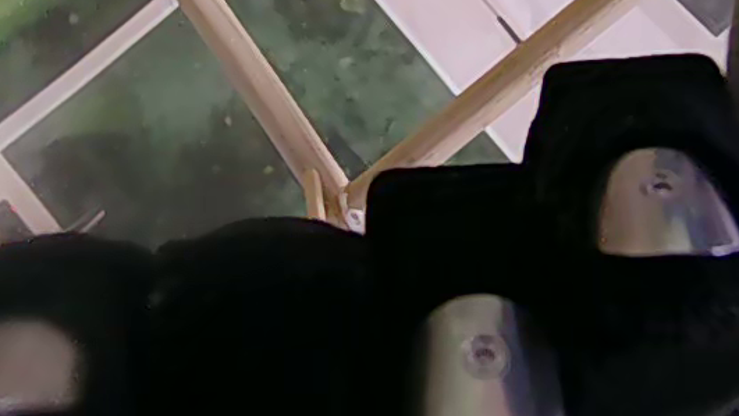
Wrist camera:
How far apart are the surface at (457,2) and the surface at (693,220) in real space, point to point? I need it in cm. 34.7 cm.
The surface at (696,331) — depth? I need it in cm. 7.9 cm.
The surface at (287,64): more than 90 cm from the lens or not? No.
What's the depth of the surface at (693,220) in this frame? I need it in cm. 8.3 cm.
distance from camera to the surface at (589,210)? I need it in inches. 3.4 in.
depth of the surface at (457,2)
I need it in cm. 40.9 cm.
